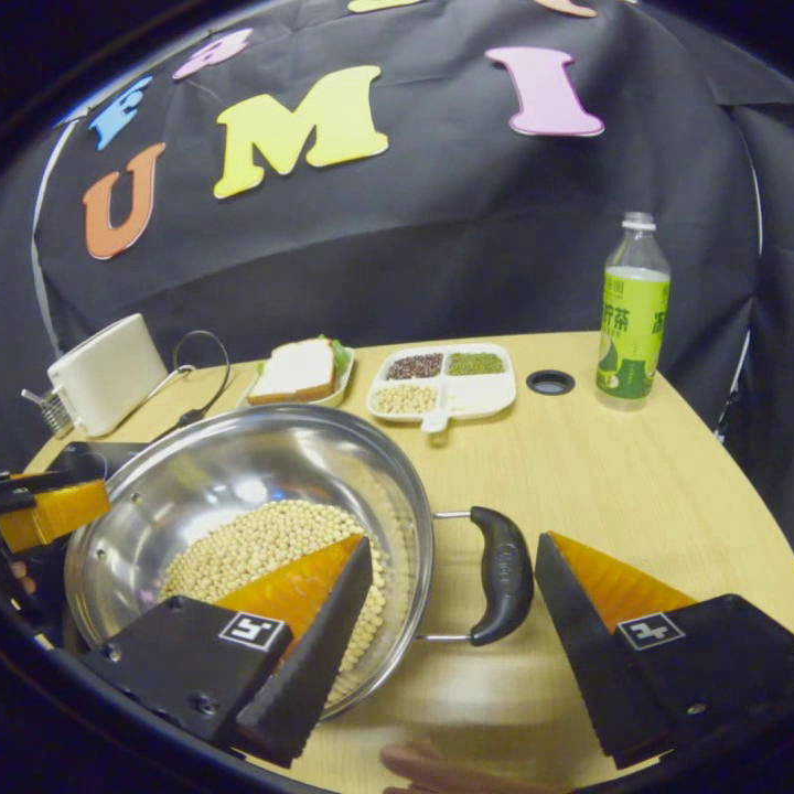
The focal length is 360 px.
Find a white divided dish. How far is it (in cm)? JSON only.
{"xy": [470, 395], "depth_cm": 36.7}
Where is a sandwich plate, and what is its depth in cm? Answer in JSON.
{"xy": [342, 384], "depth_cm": 41.8}
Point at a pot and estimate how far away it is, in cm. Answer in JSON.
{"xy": [258, 455], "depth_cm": 26.1}
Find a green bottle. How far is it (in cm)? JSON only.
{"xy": [636, 266], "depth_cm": 24.8}
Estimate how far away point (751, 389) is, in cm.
57.5
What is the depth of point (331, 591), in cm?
9.7
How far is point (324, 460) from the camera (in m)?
0.25
